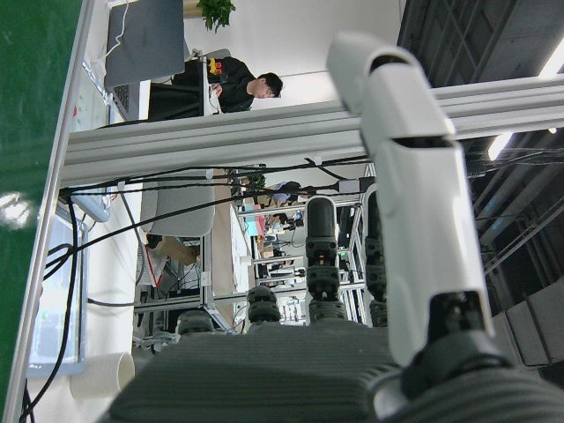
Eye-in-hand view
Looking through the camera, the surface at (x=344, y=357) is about 9.2 cm away.
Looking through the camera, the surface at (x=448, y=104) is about 47.2 cm away.
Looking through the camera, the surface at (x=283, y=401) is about 7.7 cm away.
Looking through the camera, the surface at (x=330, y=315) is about 19.9 cm away.
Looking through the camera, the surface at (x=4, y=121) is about 24.9 cm away.
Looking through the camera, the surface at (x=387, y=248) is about 8.6 cm away.
